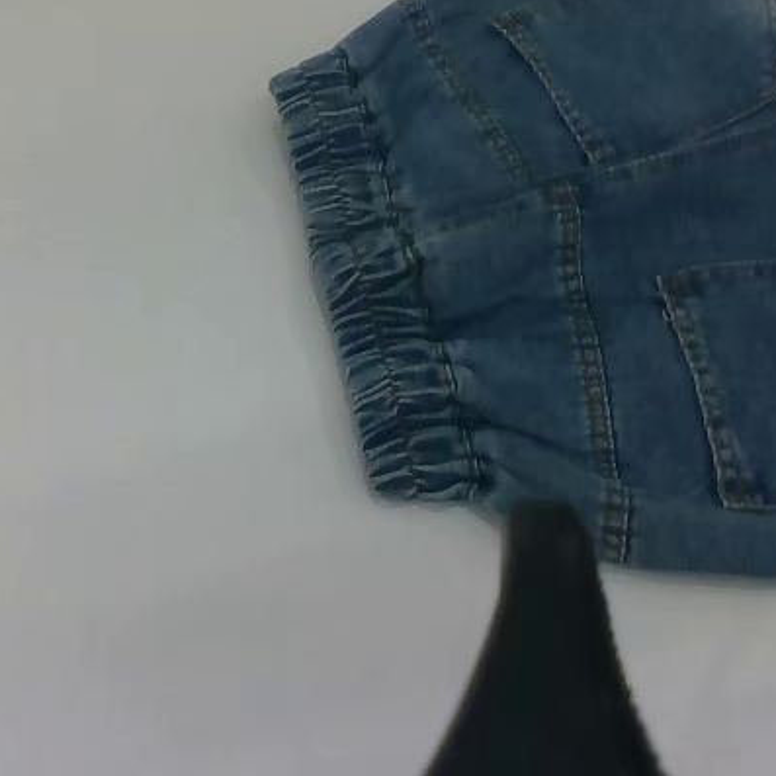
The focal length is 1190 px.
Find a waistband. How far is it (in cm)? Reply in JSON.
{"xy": [376, 307], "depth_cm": 51.9}
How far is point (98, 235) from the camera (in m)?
0.587
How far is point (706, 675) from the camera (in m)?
0.451
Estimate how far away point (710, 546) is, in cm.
45.6
